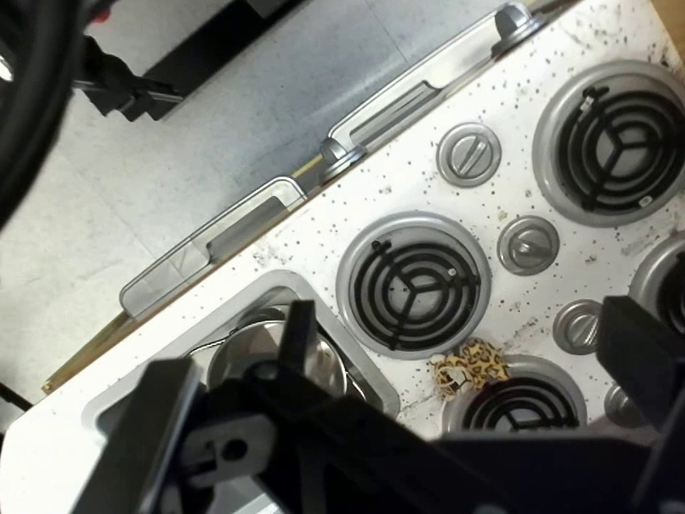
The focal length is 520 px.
1. the surface at (210,457) further than 200 mm from cam
Return JSON.
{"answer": false}
2. the surface at (407,156) further than 960 mm from cam
Return JSON.
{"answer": false}
3. the surface at (681,142) further than 250 mm from cam
Return JSON.
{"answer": true}
